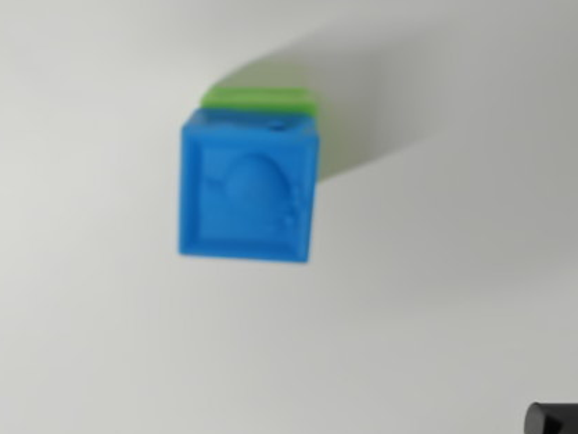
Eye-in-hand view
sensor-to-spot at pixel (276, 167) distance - 27.7 centimetres
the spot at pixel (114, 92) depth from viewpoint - 36.7 centimetres
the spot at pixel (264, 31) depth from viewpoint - 36.2 centimetres
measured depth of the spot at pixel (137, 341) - 40.5 centimetres
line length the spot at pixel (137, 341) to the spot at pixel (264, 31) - 18.9 centimetres
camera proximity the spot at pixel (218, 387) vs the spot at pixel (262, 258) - the spot at pixel (262, 258)
